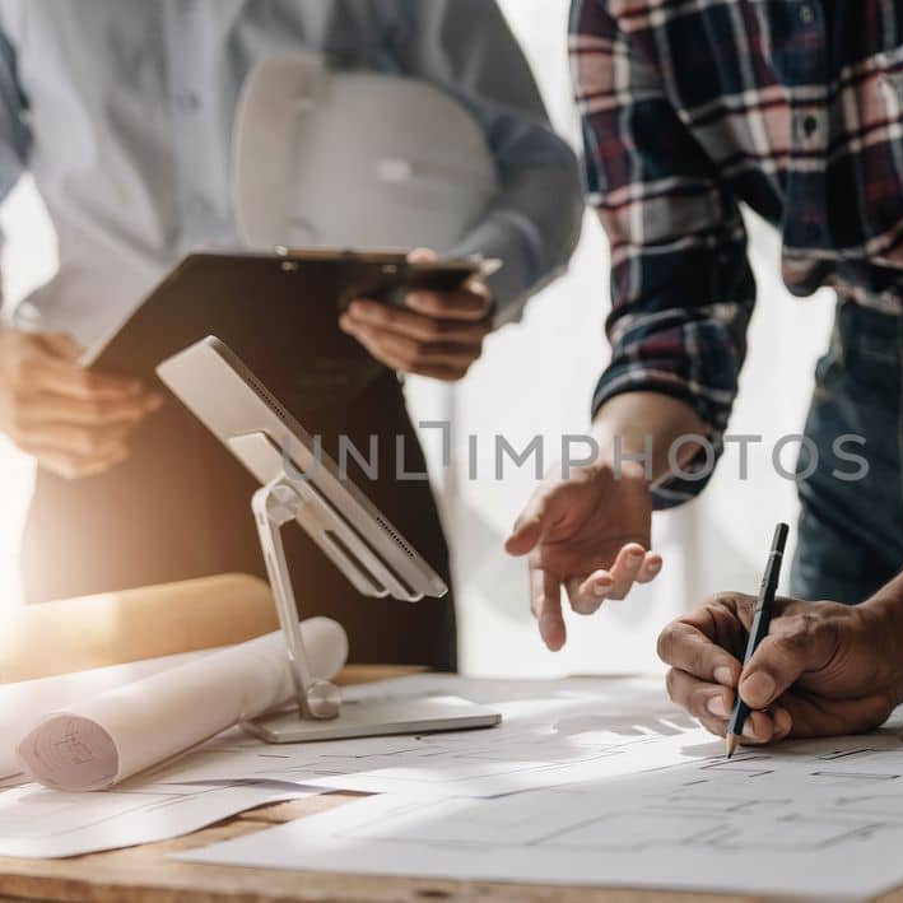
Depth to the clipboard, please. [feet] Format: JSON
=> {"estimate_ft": 5.2}
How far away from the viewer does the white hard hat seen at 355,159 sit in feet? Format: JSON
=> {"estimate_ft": 6.5}
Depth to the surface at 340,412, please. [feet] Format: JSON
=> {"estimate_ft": 6.2}
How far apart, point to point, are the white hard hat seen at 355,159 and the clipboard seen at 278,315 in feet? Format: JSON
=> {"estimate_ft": 1.4}
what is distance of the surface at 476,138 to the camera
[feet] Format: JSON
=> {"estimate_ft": 6.7}
